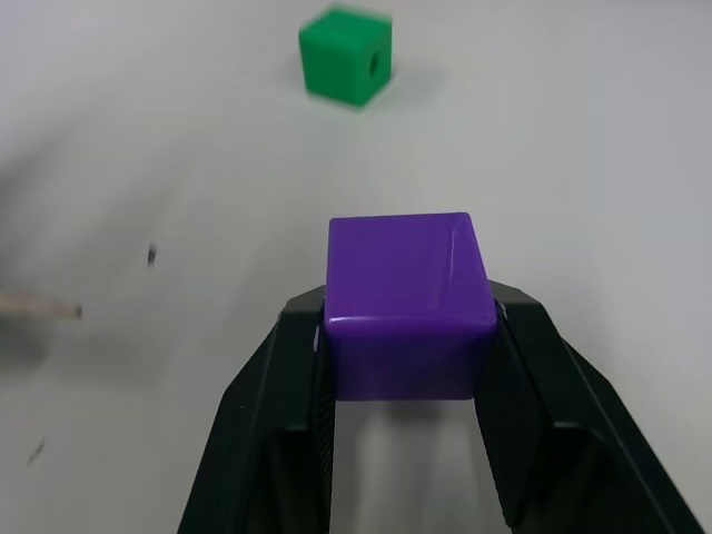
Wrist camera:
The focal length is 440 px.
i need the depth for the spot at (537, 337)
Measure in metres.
Approximately 0.067 metres.
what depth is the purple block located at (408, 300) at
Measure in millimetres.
Roughly 73 millimetres from the viewpoint.
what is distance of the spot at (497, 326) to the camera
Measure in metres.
The depth is 0.071 metres.
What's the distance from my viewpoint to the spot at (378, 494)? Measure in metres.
0.095 metres from the camera.
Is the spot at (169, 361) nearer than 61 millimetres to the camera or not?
no
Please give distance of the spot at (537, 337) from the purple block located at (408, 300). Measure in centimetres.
Just about 2.1 centimetres.
